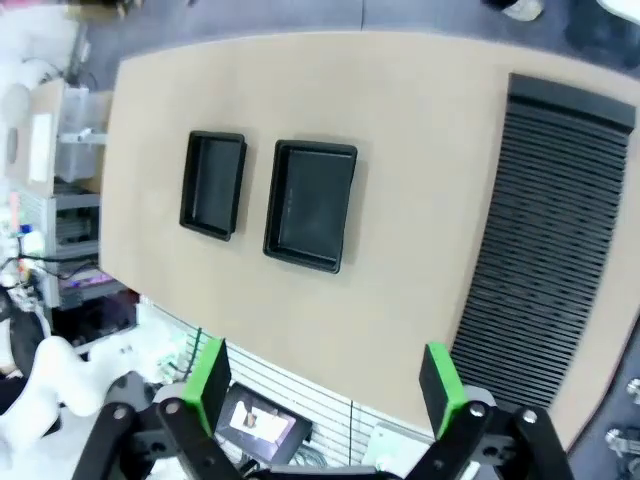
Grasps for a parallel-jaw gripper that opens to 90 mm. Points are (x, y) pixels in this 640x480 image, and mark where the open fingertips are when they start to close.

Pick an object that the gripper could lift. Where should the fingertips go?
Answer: [[265, 201], [294, 205]]

